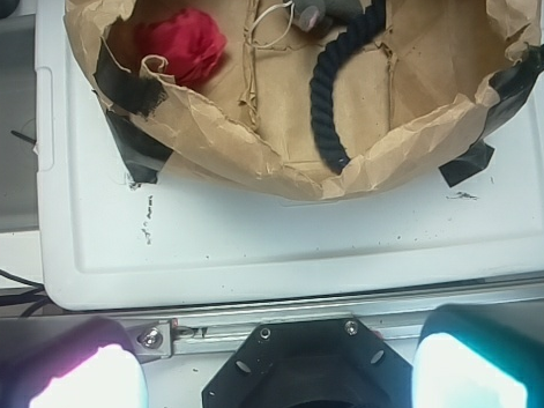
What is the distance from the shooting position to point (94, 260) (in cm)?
28.2

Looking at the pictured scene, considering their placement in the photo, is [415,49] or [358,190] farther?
[415,49]

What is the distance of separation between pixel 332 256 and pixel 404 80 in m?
0.142

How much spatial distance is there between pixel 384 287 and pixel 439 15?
8.32 inches

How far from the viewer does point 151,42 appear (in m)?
0.250

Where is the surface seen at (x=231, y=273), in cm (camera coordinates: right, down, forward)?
(-2.9, 5.1, 27.8)

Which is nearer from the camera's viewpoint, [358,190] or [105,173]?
[358,190]

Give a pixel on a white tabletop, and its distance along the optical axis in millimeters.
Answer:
(295, 242), 281 millimeters

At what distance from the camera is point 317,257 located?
28.0cm

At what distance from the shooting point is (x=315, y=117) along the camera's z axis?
0.275 meters

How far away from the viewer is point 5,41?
315 mm

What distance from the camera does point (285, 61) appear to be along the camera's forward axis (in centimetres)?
29.0

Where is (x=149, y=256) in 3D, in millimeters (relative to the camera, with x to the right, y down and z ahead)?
(-91, 39, 281)

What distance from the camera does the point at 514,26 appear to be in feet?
0.623

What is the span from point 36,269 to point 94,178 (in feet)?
0.293

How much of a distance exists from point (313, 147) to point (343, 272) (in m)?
0.094

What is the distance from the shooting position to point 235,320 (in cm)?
27.2
